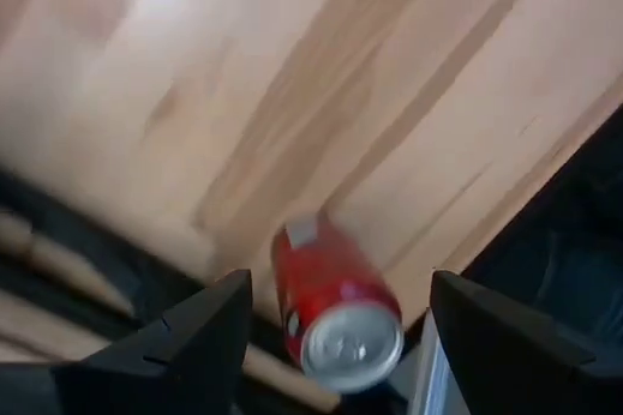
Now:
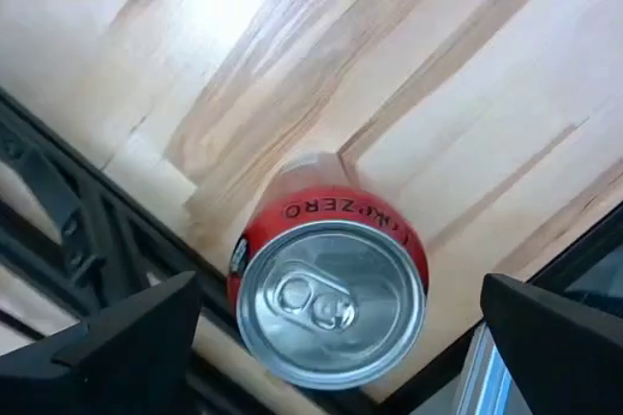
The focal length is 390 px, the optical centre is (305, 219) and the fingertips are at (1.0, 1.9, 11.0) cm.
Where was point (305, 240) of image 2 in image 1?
[335, 317]
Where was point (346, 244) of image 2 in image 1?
[357, 314]
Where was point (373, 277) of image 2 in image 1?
[372, 326]
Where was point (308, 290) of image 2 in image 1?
[339, 342]
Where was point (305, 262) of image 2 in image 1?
[336, 328]
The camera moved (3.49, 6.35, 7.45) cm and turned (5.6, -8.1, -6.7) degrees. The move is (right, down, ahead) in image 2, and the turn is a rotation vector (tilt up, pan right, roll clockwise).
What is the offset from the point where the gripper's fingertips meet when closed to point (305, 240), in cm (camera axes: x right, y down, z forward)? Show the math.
In image 1: (335, 317)
Lens distortion: small
Corrected for the turn = (335, 317) rotated by (-5.6, 8.1, 6.7) degrees = (379, 367)
Disparity in y = 367 − 240 = 127 px
Pixels from centre = 367 − 219 = 148 px
Depth = (focal length × move down − pixels from centre × move ahead) ÷ disparity = (390 × 6.35 − 148 × 7.45) ÷ 127 = (2476.5 − 1102.6) ÷ 127 = 1373.9 ÷ 127 = 10.8 cm
Right of the camera = (x − centre x) × depth ÷ focal length = (305 − 305) × 10.8 ÷ 390 = 0.0 cm
Down from the camera = (y − centre y) × depth ÷ focal length = (240 − 219) × 10.8 ÷ 390 = 0.6 cm
Offset = (right, down, depth) − fingertips = (0.0, 0.6, 10.8) − (1.0, 1.9, 11.0) = (-1.0, -1.3, -0.2) cm
Would closing now pinch that exact spot? maybe
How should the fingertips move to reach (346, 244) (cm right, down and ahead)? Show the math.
In image 1: (357, 314)
Lens distortion: small
Corrected for the turn = (357, 314) rotated by (-5.6, 8.1, 6.7) degrees = (402, 368)
Disparity in y = 368 − 244 = 124 px
Pixels from centre = 368 − 219 = 149 px
Depth = (focal length × move down − pixels from centre × move ahead) ÷ disparity = (390 × 6.35 − 149 × 7.45) ÷ 124 = (2476.5 − 1110.05) ÷ 124 = 1366.45 ÷ 124 = 11.0 cm
Right of the camera = (x − centre x) × depth ÷ focal length = (346 − 305) × 11.0 ÷ 390 = 1.2 cm
Down from the camera = (y − centre y) × depth ÷ focal length = (244 − 219) × 11.0 ÷ 390 = 0.7 cm
Offset = (right, down, depth) − fingertips = (1.2, 0.7, 11.0) − (1.0, 1.9, 11.0) = (0.2, -1.2, 0.0) cm
Would closing now pinch that exact spot? maybe
